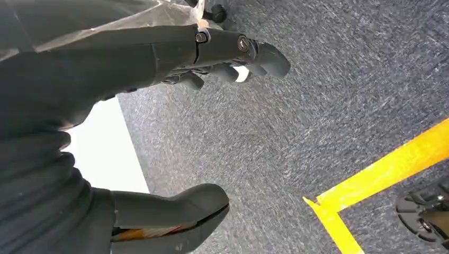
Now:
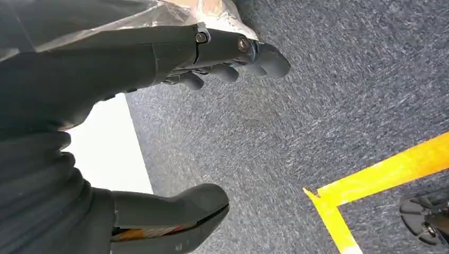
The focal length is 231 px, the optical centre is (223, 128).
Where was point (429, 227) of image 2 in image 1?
[424, 223]
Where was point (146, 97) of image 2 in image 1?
[146, 122]
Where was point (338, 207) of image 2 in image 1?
[338, 213]
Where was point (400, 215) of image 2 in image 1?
[397, 214]
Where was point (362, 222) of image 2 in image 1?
[363, 226]
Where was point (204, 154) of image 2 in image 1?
[205, 172]
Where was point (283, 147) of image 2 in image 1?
[280, 159]
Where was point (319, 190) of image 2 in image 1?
[318, 197]
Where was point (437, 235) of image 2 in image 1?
[432, 231]
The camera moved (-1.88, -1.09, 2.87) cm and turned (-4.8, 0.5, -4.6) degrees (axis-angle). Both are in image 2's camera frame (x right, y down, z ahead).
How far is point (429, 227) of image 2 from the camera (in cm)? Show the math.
Same point in image 1: (424, 223)
Lens distortion: small
Corrected for the turn = (424, 223) rotated by (4.8, -0.5, 4.6) degrees = (407, 215)
Disparity in x = 407 − 429 = -22 px
Pixels from centre = 407 − 223 = 184 px
Depth = (focal length × move right − pixels from centre × move ahead) / disparity = (231 × (-1.88) − 184 × 2.87) / (-22) = (-434.28 − 528.08) / (-22) = -962.36 / (-22) = 43.7 cm
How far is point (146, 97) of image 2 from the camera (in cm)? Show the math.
Same point in image 1: (146, 122)
Lens distortion: small
Corrected for the turn = (146, 122) rotated by (4.8, -0.5, 4.6) degrees = (145, 96)
Disparity in x = 145 − 146 = -1 px, too small to triangulate
Depth ≈ 154.0 cm
